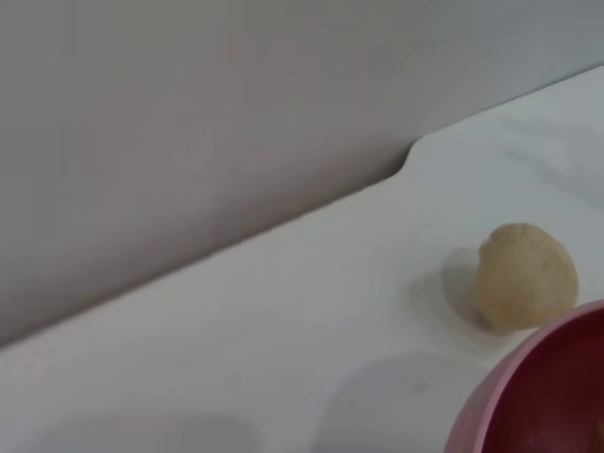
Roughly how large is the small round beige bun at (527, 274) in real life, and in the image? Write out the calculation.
Physical size: about 5.9 cm
Edge pixels: (527, 224), (527, 327)
Size in the image = 327 - 224 = 103 px
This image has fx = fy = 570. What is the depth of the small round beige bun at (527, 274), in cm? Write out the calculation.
Distance = focal length * physical size / size in the image = 570 * 5.9 / 103 = 32.7 cm
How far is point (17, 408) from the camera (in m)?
0.275
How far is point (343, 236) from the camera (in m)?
0.383
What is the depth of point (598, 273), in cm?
39.2
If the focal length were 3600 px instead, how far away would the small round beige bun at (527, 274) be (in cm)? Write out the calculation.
Distance = focal length * physical size / size in the image = 3600 * 5.9 / 103 = 206.2 cm
